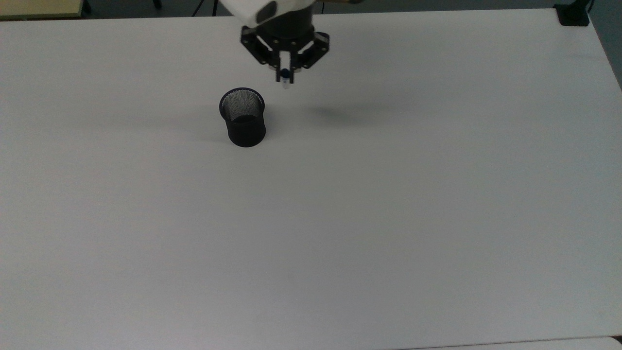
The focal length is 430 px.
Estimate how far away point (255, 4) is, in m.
0.50
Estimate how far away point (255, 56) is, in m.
0.66
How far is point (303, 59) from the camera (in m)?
0.67
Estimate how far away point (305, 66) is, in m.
0.67
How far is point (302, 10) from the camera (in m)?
0.55
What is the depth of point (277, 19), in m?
0.56
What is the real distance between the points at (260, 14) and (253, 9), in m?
0.01
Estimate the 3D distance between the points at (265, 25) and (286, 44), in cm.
6.0
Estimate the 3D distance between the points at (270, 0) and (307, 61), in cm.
16.5
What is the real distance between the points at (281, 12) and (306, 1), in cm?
3.7
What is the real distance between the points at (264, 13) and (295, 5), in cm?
4.3
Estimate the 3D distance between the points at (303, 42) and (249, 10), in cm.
14.1
